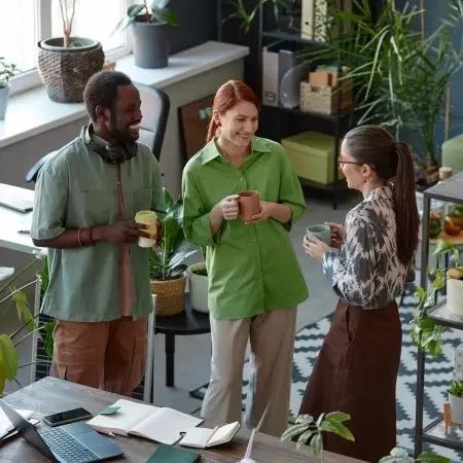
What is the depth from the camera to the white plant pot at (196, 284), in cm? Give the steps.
Edge pixels: (197, 262), (201, 312)
Real size across the view ≈ 20.3 cm
Apparent size = √((201 - 197)² + (312 - 262)²) = 50 px
Focal length ≈ 1830 px
Depth = focal length × real size / apparent size = 1830 × 20.3 / 50 = 743.0 cm
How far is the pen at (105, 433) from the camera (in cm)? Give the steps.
Edge pixels: (97, 430), (115, 436)
Real size across the view ≈ 5.5 cm
Apparent size = √((115 - 97)² + (436 - 430)²) = 19 px
Depth = focal length × real size / apparent size = 1830 × 5.5 / 19 = 529.7 cm
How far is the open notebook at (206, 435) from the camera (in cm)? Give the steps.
Edge pixels: (180, 439), (237, 431)
Real size across the view ≈ 16.2 cm
Apparent size = √((237 - 180)² + (439 - 431)²) = 58 px
Depth = focal length × real size / apparent size = 1830 × 16.2 / 58 = 511.1 cm
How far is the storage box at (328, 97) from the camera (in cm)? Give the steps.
Edge pixels: (299, 99), (351, 97)
Real size across the view ≈ 31.2 cm
Apparent size = √((351 - 299)² + (99 - 97)²) = 52 px
Depth = focal length × real size / apparent size = 1830 × 31.2 / 52 = 1098.0 cm
